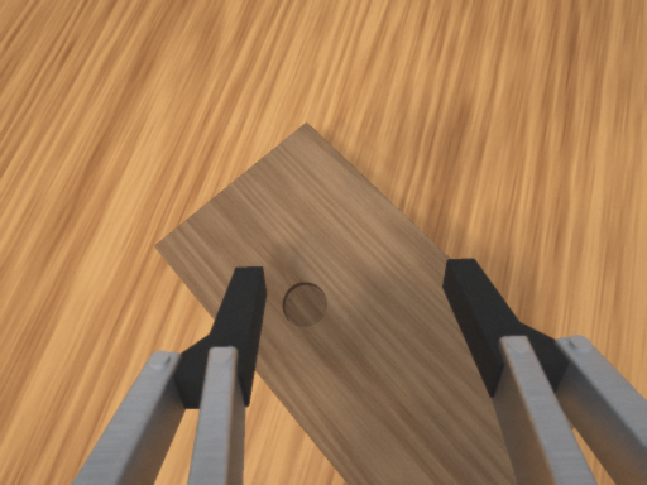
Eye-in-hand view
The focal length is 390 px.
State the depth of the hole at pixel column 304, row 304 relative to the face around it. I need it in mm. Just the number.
7
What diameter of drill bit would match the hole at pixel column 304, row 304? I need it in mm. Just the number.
18
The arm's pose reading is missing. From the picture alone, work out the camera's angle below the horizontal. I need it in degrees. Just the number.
74
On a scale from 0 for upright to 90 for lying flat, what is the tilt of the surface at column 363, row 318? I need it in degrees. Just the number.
90
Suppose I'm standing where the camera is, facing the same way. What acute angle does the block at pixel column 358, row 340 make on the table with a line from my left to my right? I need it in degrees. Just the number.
48
